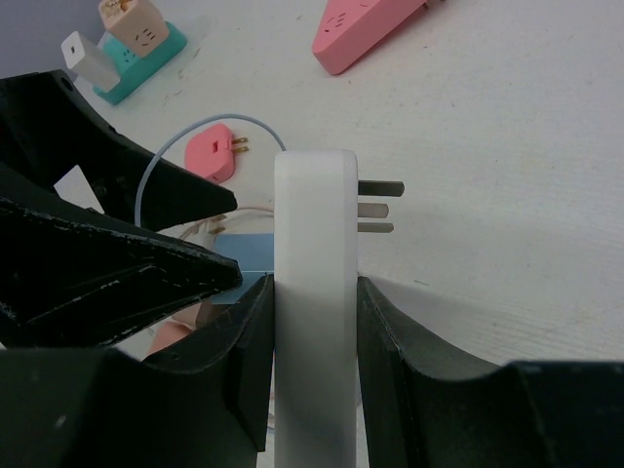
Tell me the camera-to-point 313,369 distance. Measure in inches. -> about 5.2 inches
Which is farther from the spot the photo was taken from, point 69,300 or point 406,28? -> point 406,28
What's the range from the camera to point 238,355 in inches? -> about 3.1 inches
